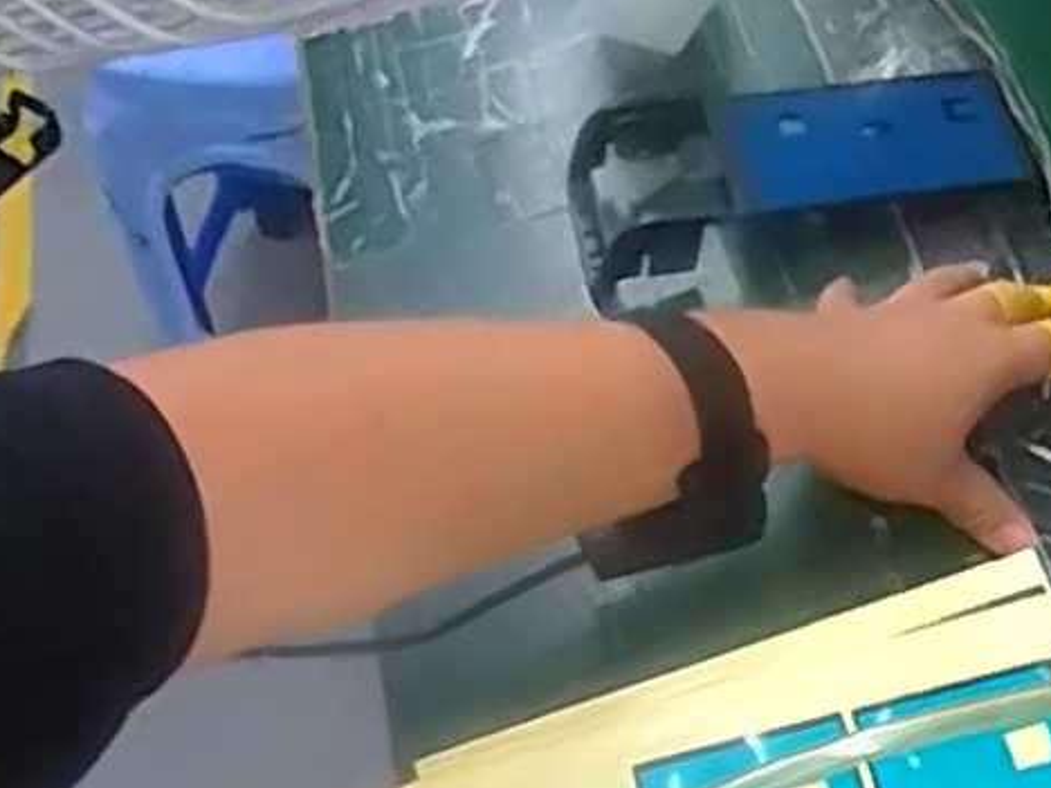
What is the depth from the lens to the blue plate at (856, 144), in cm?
66.4
